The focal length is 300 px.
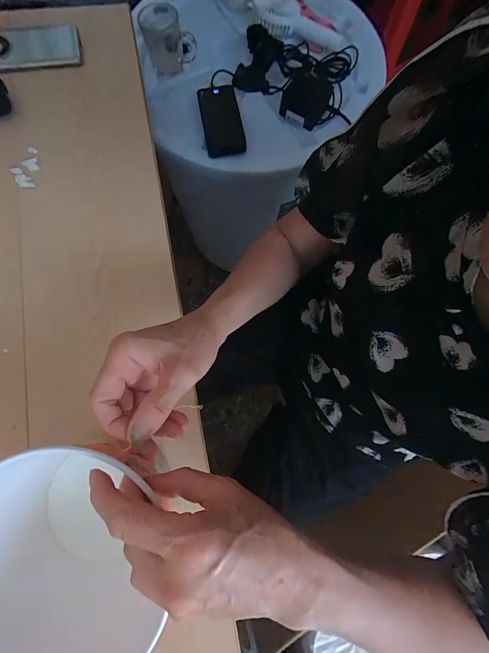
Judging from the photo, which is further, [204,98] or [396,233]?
[204,98]

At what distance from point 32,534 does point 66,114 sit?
55.8 cm

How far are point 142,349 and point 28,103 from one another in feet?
1.58

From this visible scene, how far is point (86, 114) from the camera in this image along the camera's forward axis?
0.48 m

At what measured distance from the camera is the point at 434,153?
0.22 m

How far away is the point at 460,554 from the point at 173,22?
0.91 meters

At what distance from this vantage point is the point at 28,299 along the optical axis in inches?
15.23

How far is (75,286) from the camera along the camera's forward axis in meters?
0.42

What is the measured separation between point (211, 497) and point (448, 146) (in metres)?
0.30

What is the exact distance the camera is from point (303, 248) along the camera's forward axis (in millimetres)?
391

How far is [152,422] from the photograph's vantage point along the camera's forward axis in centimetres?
22.2

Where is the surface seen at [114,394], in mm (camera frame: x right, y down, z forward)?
(-100, 52, 229)

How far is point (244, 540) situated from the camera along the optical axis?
181 millimetres

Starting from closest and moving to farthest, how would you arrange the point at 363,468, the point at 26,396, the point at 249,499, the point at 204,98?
the point at 249,499 < the point at 26,396 < the point at 363,468 < the point at 204,98

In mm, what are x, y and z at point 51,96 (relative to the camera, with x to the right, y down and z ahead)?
(-296, -352, 455)

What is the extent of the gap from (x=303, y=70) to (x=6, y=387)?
789 mm

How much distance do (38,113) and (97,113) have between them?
83 millimetres

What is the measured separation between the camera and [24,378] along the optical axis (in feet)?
1.24

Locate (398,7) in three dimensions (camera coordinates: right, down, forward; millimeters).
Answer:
(626, -1293, 1205)

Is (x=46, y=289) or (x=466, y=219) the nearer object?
(x=466, y=219)

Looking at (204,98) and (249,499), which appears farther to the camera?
(204,98)

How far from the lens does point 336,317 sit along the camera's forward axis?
354 millimetres

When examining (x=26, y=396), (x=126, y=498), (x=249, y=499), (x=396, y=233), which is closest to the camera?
(x=126, y=498)
